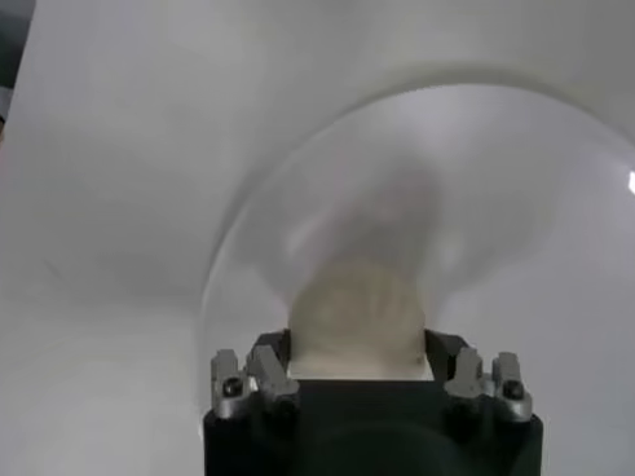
**Question:** Checking: how far is the spot at (166, 408) from my camera right now?
**Answer:** The spot at (166, 408) sits about 10.0 inches away.

**Question:** i need the depth for the spot at (633, 47)
**Answer:** 10.4 inches.

**Question:** How far are the baozi at (357, 304) and the spot at (166, 408) from each other?
**Answer:** Best guess: 5.2 inches.

**Question:** Does the baozi at (357, 304) fall at a range of less than 20 inches from the camera? (Y/N)
**Answer:** Y

